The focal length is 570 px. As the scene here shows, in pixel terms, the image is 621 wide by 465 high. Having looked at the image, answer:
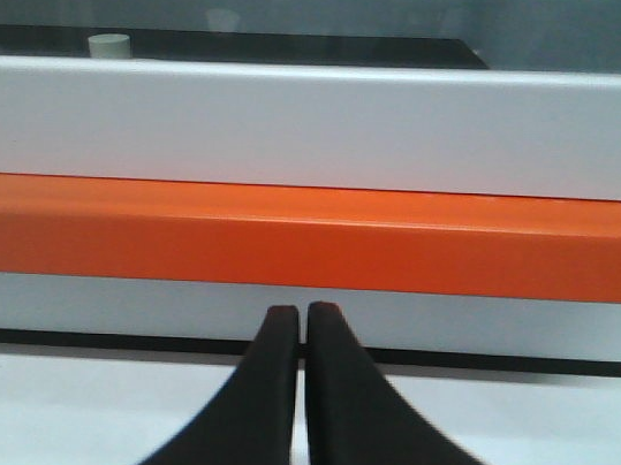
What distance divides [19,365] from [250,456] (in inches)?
7.21

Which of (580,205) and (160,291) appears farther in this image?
(160,291)

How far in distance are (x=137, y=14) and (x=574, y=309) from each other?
0.833m

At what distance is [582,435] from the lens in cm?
20.4

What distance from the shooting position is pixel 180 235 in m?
0.184

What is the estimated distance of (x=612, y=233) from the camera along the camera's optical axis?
0.179m

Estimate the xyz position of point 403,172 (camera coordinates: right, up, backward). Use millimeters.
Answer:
(32, 20, -191)

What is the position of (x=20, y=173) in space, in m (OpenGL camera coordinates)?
(-0.101, 0.021, -0.197)

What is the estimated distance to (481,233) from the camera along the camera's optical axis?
18.0 cm

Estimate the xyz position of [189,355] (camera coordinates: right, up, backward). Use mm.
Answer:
(-48, -48, -227)

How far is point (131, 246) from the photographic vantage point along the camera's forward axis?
0.186 meters

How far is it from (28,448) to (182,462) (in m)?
0.154

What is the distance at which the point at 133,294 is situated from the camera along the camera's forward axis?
0.218 m

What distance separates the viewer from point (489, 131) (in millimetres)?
183

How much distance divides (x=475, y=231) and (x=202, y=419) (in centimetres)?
12.5

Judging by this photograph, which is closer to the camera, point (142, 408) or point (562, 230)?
point (562, 230)

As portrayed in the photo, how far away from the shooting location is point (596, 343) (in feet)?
0.731

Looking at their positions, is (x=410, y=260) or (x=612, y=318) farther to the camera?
(x=612, y=318)

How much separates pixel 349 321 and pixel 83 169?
11.2 cm

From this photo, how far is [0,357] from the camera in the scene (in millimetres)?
220
